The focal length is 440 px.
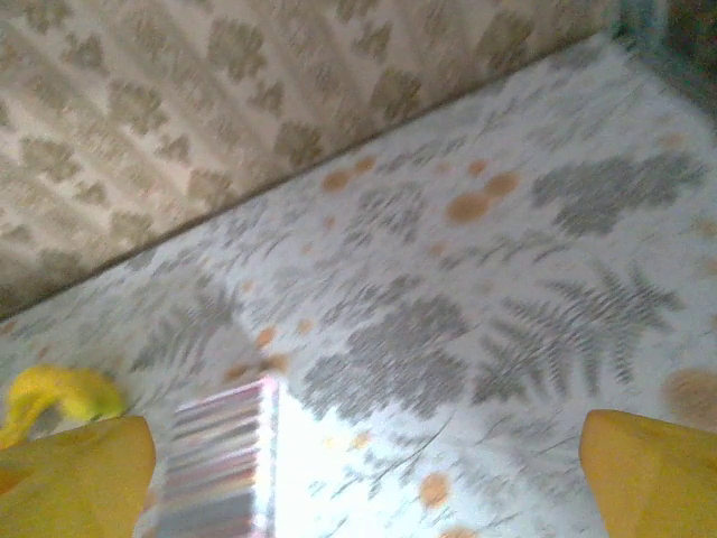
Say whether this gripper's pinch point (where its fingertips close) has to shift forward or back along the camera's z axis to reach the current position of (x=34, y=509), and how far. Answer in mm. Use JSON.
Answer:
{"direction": "back", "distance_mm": 32}

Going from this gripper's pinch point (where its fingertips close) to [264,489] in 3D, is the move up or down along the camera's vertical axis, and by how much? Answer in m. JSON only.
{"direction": "down", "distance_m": 0.112}

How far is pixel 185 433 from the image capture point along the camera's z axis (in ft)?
1.114

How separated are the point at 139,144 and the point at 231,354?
0.302m

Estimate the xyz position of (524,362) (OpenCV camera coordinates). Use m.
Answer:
(0.119, 0.069, 0.319)

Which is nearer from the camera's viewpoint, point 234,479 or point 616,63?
point 234,479

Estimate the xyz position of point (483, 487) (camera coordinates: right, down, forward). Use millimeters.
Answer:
(80, 143, 284)

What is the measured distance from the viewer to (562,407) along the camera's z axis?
0.291m

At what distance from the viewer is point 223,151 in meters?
0.570

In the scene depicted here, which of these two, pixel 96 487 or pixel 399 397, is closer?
pixel 96 487

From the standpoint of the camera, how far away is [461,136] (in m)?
0.489

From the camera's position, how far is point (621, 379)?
286 millimetres

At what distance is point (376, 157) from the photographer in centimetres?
53.0

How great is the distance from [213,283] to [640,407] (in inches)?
17.29

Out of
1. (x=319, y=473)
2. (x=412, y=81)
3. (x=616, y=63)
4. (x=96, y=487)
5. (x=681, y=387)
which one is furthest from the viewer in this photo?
(x=412, y=81)

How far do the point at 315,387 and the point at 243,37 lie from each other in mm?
378

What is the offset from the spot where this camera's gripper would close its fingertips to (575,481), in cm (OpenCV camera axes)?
(13.0, 9.5, 17.2)

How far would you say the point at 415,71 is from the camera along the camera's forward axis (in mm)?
528

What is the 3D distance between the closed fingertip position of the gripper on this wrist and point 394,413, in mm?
258

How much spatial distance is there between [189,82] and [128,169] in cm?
15.4

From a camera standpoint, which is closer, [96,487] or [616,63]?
[96,487]

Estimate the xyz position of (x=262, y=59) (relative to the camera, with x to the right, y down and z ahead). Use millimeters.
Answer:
(-113, -237, 494)

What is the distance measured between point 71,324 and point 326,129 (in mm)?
446

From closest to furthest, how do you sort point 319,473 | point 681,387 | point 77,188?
point 681,387 < point 319,473 < point 77,188

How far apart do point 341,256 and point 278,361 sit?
0.125 m

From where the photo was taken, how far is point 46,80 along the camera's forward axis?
479mm

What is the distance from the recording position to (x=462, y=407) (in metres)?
0.320
